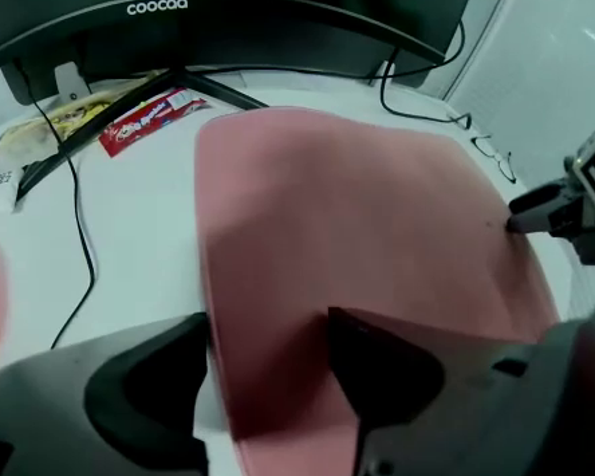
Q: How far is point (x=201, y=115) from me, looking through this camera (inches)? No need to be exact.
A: 7 in
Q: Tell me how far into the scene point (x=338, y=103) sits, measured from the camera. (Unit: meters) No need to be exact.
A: 0.25 m
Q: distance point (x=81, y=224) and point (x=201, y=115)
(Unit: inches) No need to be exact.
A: 6 in
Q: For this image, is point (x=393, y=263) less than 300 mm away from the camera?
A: yes
